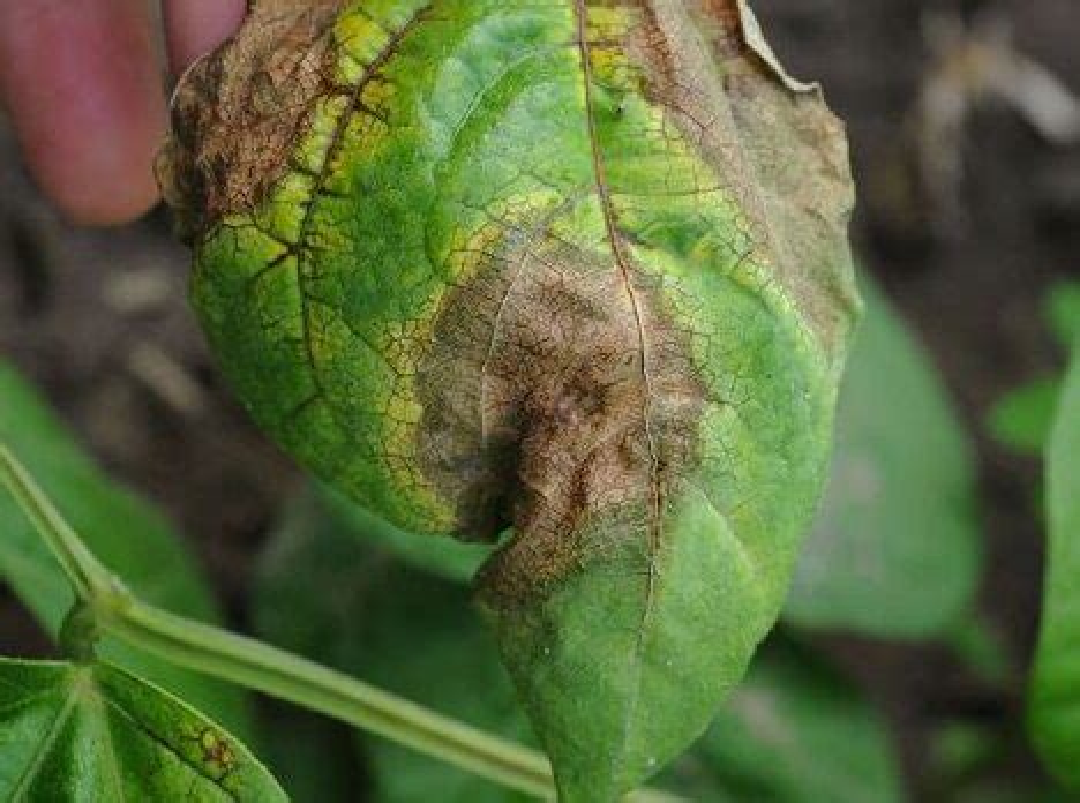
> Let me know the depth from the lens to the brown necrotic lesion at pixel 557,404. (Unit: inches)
Around 10.3 inches
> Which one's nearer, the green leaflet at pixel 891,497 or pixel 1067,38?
The green leaflet at pixel 891,497
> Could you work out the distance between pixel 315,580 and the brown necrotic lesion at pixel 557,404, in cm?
Around 13.5 centimeters
